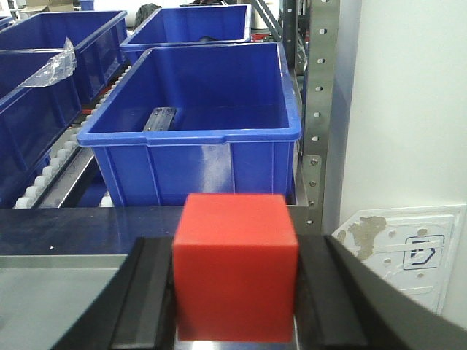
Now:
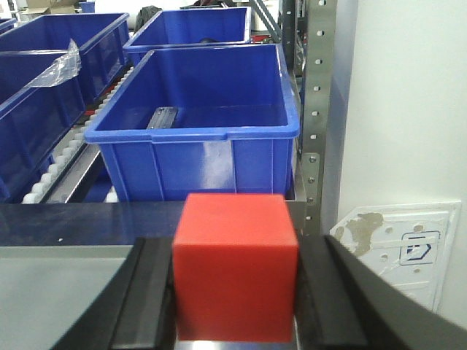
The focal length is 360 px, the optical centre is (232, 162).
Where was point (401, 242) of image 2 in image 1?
[405, 246]
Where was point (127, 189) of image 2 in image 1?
[122, 194]
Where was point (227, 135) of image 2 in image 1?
[226, 138]
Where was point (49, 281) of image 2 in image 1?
[40, 291]
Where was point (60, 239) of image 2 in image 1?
[51, 247]
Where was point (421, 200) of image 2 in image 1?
[425, 203]
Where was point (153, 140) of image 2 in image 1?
[149, 143]
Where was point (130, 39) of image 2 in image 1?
[128, 37]
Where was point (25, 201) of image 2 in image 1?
[17, 206]
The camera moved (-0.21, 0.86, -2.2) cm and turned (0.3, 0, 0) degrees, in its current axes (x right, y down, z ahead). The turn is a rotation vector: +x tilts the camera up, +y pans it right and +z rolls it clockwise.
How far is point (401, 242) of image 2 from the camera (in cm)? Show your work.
Match in image 1: (405, 246)
Lens distortion: small
Without the rotation = (405, 246) rotated by (-0.3, 0, 0) degrees = (405, 248)
Parallax in y = 248 − 242 = 6 px, too small to triangulate
Depth by eye ≈ 86.9 cm
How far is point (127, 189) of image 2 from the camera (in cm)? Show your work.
Match in image 1: (122, 194)
Lens distortion: small
Without the rotation = (122, 194) rotated by (-0.3, 0, 0) degrees = (122, 196)
Parallax in y = 196 − 189 = 7 px, too small to triangulate
Depth by eye ≈ 62.6 cm
